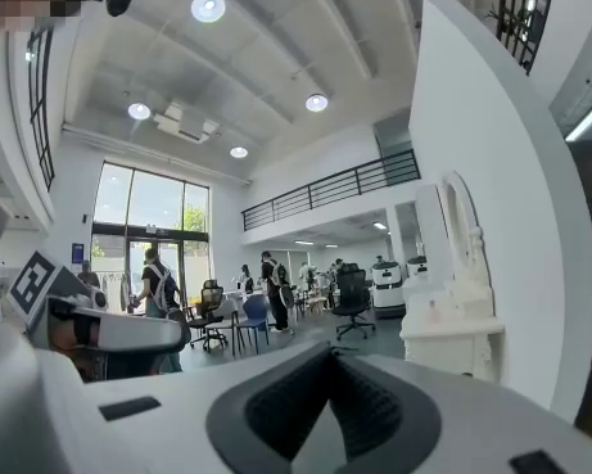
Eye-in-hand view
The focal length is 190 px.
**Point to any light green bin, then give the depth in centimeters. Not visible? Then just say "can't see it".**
can't see it

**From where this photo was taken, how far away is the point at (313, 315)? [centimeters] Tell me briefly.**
That's 448 cm.

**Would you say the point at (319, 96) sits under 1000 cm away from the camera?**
yes

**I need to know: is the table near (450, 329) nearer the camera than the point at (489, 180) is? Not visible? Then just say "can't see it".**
no

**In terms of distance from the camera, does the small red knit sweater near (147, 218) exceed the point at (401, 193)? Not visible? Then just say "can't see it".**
can't see it

